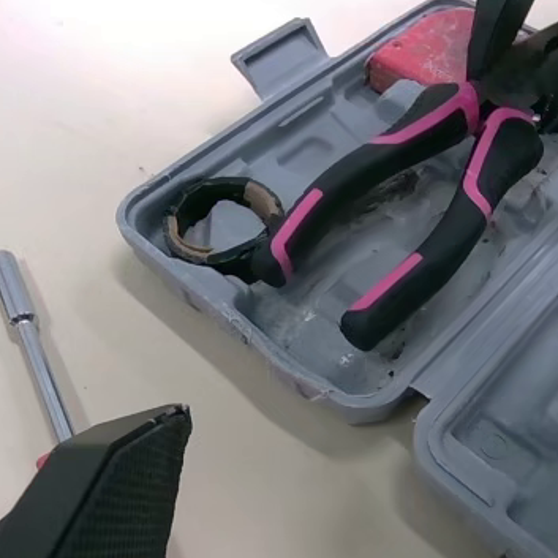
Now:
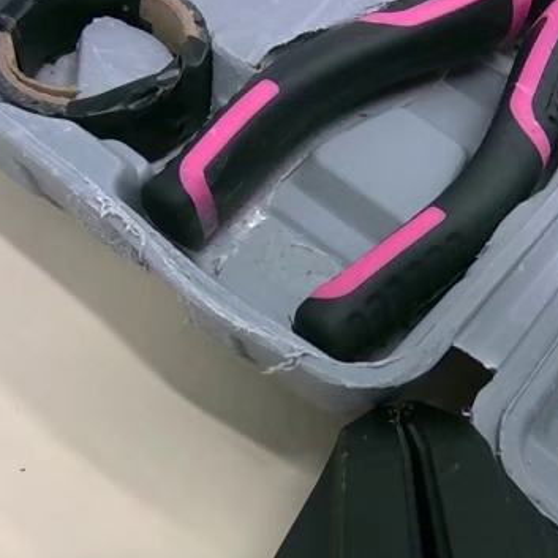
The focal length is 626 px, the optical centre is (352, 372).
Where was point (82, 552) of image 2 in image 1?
[113, 322]
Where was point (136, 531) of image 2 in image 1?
[138, 316]
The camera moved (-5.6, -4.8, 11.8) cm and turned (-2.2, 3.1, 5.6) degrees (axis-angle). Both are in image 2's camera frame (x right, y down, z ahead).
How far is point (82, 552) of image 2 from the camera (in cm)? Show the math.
In image 1: (113, 322)
Lens distortion: small
Corrected for the turn = (113, 322) rotated by (2.2, -3.1, -5.6) degrees = (67, 322)
Shift in y = 322 − 552 = -230 px
Pixels from centre = 322 − 372 = -50 px
Depth = (focal length × move down − pixels from centre × move ahead) / shift = (626 × (-4.8) − (-50) × 11.8) / (-230) = (-3004.8 − (-590)) / (-230) = -2414.8 / (-230) = 10.5 cm
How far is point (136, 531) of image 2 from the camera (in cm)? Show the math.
In image 1: (138, 316)
Lens distortion: small
Corrected for the turn = (138, 316) rotated by (2.2, -3.1, -5.6) degrees = (93, 314)
Shift in y = 314 − 531 = -217 px
Pixels from centre = 314 − 372 = -58 px
Depth = (focal length × move down − pixels from centre × move ahead) / shift = (626 × (-4.8) − (-58) × 11.8) / (-217) = (-3004.8 − (-684.4)) / (-217) = -2320.4 / (-217) = 10.7 cm
